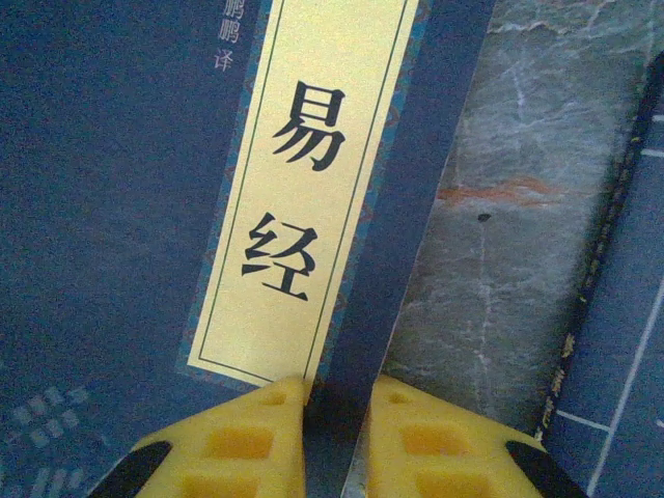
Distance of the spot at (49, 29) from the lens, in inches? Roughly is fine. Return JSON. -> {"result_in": 4}
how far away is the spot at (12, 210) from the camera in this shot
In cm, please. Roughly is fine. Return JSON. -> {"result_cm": 10}
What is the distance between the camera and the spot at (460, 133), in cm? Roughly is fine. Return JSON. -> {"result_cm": 8}
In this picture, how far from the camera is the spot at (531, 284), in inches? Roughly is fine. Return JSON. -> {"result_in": 3}
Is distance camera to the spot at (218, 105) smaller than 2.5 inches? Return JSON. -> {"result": false}
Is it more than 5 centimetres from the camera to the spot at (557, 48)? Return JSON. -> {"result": true}
